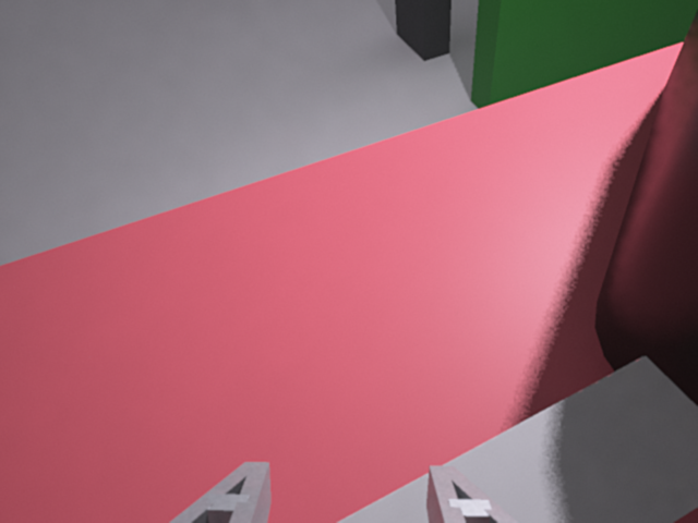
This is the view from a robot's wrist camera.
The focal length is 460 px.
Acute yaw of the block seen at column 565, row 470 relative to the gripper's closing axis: 26°
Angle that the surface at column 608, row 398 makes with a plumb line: 90°
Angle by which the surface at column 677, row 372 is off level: 90°
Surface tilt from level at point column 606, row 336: 90°
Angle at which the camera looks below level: 50°
